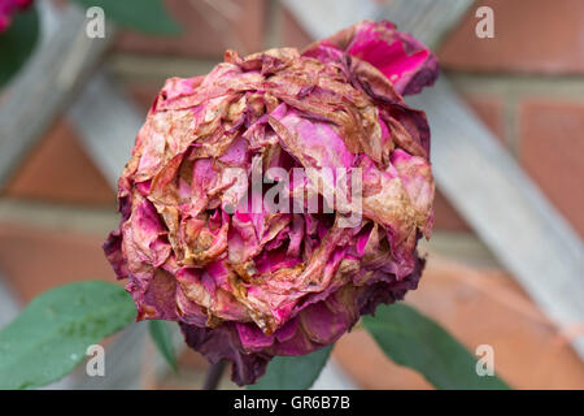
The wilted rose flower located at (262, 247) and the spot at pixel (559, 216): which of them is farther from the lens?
The spot at pixel (559, 216) is farther.

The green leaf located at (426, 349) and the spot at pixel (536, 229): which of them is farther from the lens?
The spot at pixel (536, 229) is farther.

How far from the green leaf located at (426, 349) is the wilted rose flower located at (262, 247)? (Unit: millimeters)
Estimated: 121 mm.

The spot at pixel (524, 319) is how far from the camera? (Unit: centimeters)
That's 52.1 cm.

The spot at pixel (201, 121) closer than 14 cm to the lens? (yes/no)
no

